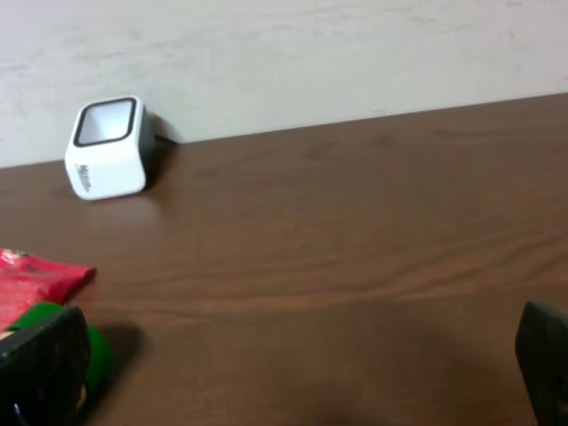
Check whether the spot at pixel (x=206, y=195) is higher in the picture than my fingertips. yes
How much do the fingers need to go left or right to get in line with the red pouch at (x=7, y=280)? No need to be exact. 240 millimeters left
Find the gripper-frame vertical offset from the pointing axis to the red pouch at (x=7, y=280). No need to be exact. 140 millimeters down
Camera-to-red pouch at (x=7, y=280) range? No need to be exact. about 345 millimeters
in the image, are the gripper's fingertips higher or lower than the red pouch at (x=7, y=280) lower
